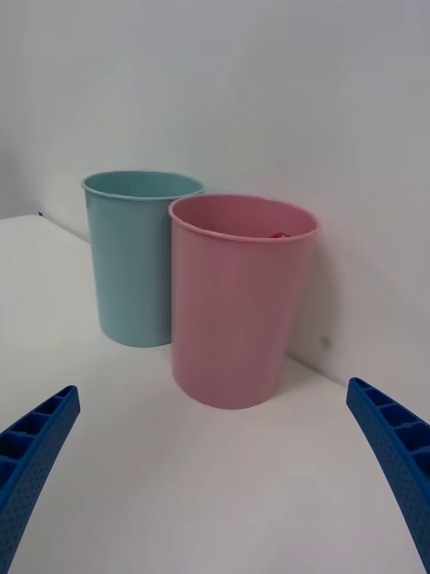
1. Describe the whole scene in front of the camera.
Two open-topped bins, one pink and one light teal-blue, stand side by side on a white surface against a white wall. A bit of something red shows just inside the rim of the pink bin. Blue gripper fingers reach in from the left and right edges of the picture.
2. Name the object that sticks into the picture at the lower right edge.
a blue gripper finger
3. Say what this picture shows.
It shows a pink bin and a light teal-blue bin on a white surface by a white wall, with a gripper's blue fingers at the sides.
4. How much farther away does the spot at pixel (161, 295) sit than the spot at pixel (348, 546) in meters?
roughly 0.179 meters
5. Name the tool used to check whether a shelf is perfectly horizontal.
a spirit level
